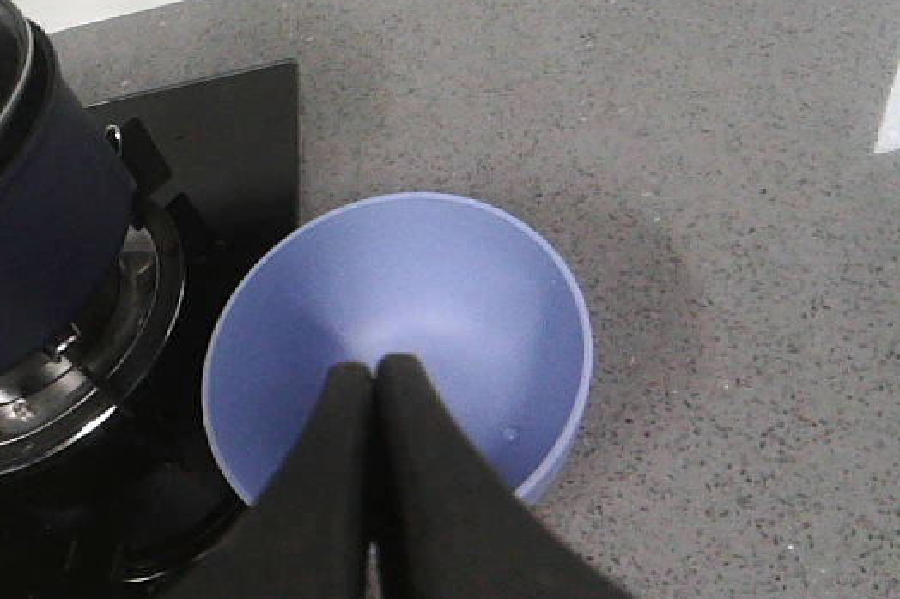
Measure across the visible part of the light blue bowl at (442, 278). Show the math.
Actual size: about 14.8 cm
Opposite edges: (210, 349), (591, 346)
Apparent size = sqrt((591 - 210)^2 + (349 - 346)^2) = 381 px
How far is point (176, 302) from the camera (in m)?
0.435
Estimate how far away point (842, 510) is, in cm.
31.3
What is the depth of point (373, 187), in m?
0.470
